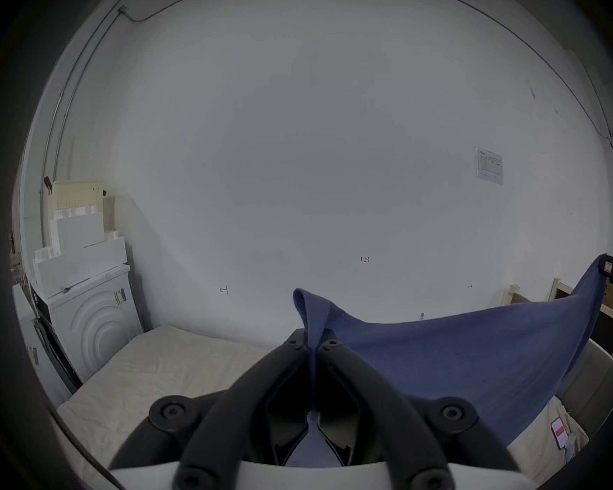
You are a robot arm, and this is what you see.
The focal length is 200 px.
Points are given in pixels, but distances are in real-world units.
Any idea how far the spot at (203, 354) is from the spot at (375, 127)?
~1256mm
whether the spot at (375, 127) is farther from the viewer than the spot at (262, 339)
No
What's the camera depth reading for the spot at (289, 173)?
~776mm
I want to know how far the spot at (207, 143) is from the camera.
~778mm
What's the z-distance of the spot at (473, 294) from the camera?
~793mm
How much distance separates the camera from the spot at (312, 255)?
~830mm
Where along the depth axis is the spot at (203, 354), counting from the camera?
~754mm
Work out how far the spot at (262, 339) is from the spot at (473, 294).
~1144mm
